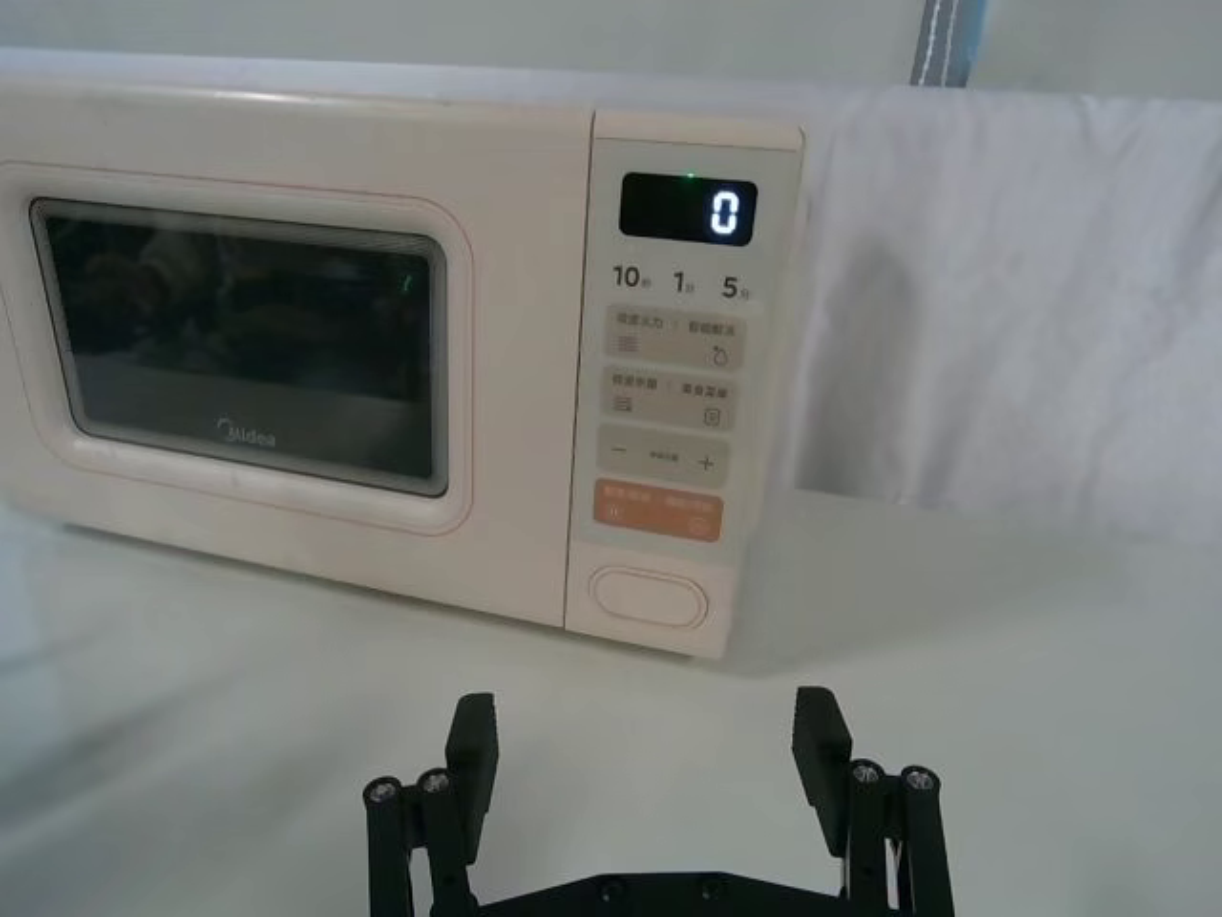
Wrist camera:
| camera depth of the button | 0.361m |
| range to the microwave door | 0.324m |
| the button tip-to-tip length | 0.057m |
